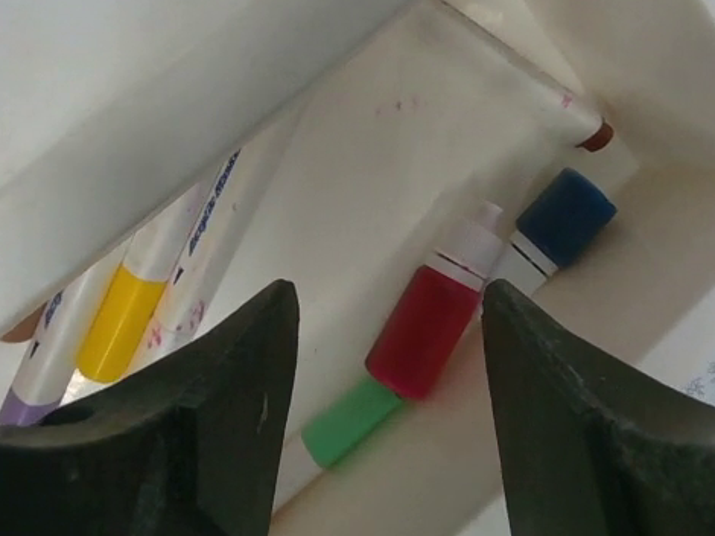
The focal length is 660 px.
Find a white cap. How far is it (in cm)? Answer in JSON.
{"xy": [469, 247], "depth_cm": 18.6}
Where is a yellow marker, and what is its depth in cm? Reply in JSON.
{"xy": [137, 287], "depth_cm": 17.2}
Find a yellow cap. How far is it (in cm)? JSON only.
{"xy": [105, 354], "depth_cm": 17.2}
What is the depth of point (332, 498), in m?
0.179
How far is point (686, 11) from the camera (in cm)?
14.1
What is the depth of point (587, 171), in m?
0.203
